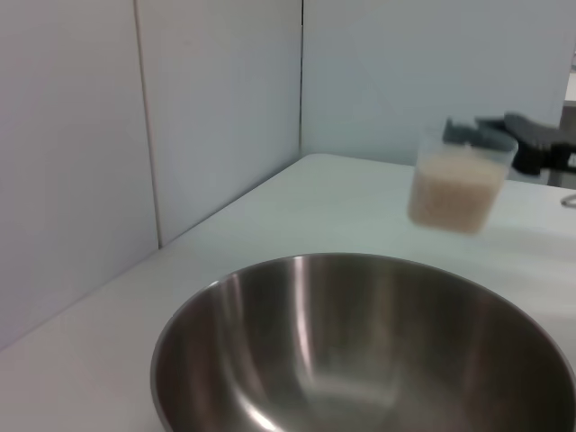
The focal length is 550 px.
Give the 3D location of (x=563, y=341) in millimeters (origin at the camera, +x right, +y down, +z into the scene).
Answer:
(230, 101, 451)

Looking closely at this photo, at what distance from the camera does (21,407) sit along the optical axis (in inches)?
15.14

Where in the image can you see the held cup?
(456,186)

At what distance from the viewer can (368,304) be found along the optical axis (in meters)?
0.408

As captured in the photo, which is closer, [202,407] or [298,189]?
[202,407]

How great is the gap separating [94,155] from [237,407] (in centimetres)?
25.8

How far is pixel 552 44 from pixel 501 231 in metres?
0.296

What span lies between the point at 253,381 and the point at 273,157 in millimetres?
494

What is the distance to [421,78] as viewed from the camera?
82.0 centimetres

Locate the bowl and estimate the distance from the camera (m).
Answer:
(361, 352), 0.405 m

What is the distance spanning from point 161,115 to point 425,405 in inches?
14.61

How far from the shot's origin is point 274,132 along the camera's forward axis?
0.820 metres

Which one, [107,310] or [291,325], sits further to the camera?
[107,310]

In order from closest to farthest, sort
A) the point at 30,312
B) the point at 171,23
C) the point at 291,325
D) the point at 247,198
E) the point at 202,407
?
the point at 202,407 < the point at 291,325 < the point at 30,312 < the point at 171,23 < the point at 247,198

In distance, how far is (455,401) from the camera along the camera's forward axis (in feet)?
1.194

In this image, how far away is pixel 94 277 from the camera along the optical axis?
0.519m

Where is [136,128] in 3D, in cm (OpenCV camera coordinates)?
(-14.0, -8.7, 53.1)

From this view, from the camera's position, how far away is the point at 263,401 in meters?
0.376

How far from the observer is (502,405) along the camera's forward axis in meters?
0.332
